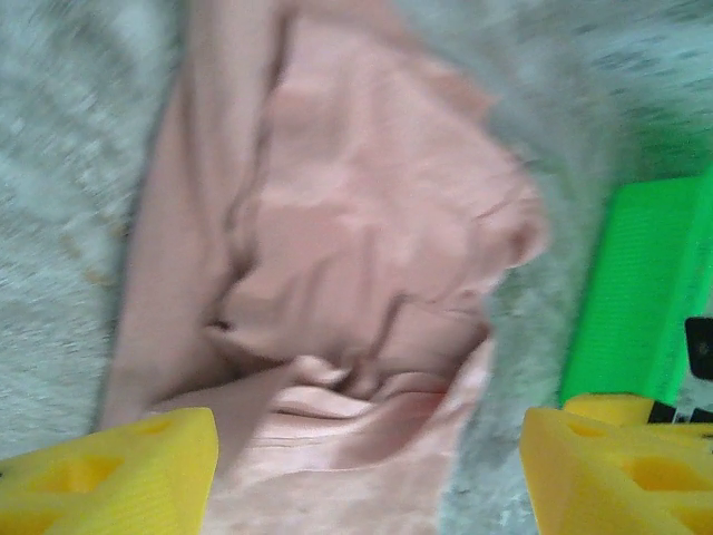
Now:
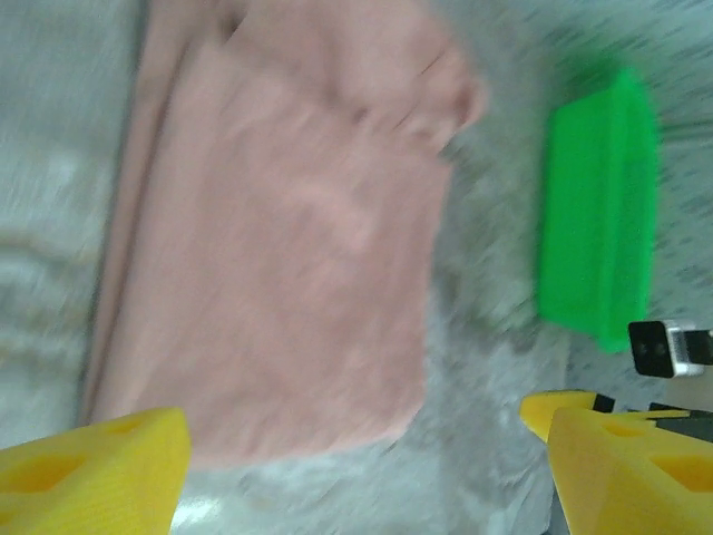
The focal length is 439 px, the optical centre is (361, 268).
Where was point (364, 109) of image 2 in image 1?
[403, 287]
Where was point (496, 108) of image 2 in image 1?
[557, 206]
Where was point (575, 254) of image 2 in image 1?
[613, 363]
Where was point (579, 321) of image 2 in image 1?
hidden
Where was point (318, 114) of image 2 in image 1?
[344, 316]
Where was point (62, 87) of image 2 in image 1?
[4, 397]
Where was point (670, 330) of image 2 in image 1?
out of view
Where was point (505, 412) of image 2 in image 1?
[507, 512]
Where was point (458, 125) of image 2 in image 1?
[512, 264]
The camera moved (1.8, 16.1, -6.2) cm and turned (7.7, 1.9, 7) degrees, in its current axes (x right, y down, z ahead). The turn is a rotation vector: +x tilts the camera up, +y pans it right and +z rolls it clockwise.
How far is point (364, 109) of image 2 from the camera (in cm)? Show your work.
In image 1: (403, 287)
Lens distortion: small
With the camera's turn undone = (403, 287) rotated by (-7.7, -1.9, -7) degrees = (395, 342)
Parallax in y = 342 - 109 = 233 px
Pixels from centre = 342 - 268 = 74 px
Depth = (focal length × move down - pixels from centre × move ahead) / parallax = (439 × 16.1 - 74 × (-6.2)) / 233 = (7067.9 - (-458.8)) / 233 = 7526.7 / 233 = 32.3 cm
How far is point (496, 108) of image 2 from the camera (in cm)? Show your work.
In image 1: (557, 206)
Lens distortion: small
With the camera's turn undone = (557, 206) rotated by (-7.7, -1.9, -7) degrees = (532, 244)
Parallax in y = 244 - 108 = 136 px
Pixels from centre = 244 - 268 = -24 px
Depth = (focal length × move down - pixels from centre × move ahead) / parallax = (439 × 16.1 - (-24) × (-6.2)) / 136 = (7067.9 - 148.8) / 136 = 6919.1 / 136 = 50.9 cm
